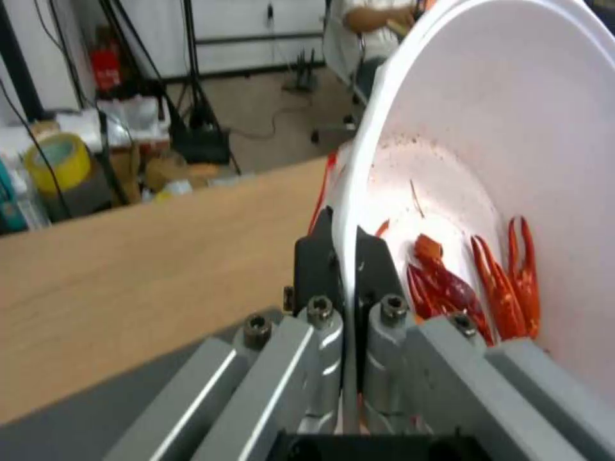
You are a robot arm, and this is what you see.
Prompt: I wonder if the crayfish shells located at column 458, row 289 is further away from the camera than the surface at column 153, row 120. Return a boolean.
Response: False

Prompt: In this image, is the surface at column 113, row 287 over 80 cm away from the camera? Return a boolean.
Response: False

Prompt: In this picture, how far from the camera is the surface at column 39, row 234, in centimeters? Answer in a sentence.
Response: The range from the camera to the surface at column 39, row 234 is 51.5 cm.

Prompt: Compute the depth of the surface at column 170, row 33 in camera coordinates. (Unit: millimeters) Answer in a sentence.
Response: In this image, the depth of the surface at column 170, row 33 is roughly 2444 mm.

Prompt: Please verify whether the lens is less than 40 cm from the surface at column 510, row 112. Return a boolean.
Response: True

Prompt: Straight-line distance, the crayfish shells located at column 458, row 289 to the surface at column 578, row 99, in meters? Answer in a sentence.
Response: distance from the crayfish shells located at column 458, row 289 to the surface at column 578, row 99 is roughly 0.114 m

